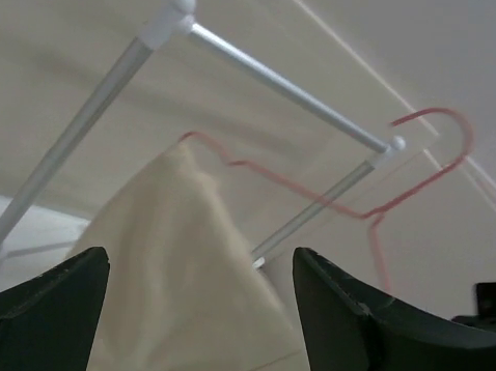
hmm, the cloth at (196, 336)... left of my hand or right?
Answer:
Left.
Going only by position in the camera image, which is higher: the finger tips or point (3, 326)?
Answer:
The finger tips.
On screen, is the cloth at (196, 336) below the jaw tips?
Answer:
Yes.
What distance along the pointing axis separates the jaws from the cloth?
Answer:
~7.4 centimetres.
